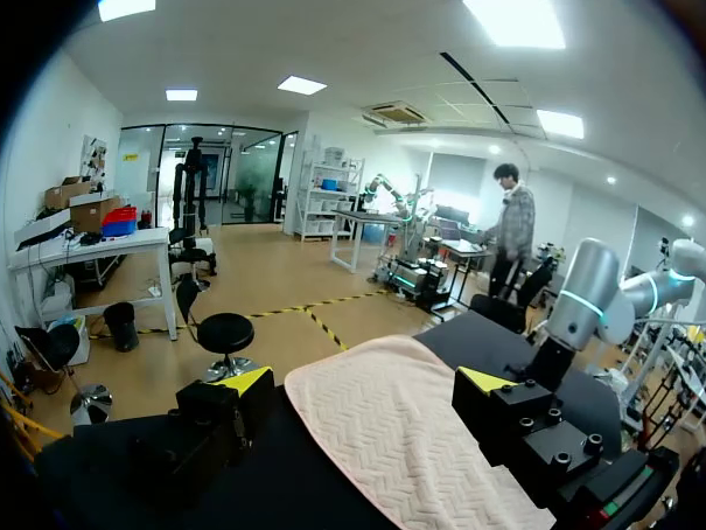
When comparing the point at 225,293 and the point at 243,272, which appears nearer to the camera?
the point at 225,293

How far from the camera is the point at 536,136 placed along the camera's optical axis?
8.056 feet

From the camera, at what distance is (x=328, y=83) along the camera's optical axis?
2.699 metres

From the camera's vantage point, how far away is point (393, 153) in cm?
517.6

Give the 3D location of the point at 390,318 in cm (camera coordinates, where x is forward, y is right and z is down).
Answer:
(229.8, 35.5, 50.5)

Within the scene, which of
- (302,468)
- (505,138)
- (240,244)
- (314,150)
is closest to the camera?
(302,468)

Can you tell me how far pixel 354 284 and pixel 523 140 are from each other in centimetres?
325.3

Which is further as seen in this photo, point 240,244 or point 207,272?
point 240,244

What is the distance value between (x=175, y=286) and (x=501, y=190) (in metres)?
5.768

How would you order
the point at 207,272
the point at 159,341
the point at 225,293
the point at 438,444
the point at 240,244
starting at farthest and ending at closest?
the point at 240,244 → the point at 207,272 → the point at 225,293 → the point at 159,341 → the point at 438,444

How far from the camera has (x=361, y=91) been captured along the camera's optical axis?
2.877m

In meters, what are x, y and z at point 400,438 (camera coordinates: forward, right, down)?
(0.317, 0.074, 0.274)

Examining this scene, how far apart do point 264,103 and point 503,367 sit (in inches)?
185.29

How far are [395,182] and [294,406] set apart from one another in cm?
566.0

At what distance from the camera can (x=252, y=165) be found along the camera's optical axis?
15.483 feet

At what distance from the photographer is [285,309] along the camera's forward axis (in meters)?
2.144

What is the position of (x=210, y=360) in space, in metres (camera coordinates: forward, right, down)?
(1.356, -0.953, 0.614)

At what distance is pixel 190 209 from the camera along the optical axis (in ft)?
7.502

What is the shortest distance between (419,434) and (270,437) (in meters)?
0.239

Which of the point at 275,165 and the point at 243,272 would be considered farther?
the point at 275,165

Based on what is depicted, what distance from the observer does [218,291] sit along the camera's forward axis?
225.2 cm

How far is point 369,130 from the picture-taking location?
15.268ft

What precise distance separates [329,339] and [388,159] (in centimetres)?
454.4
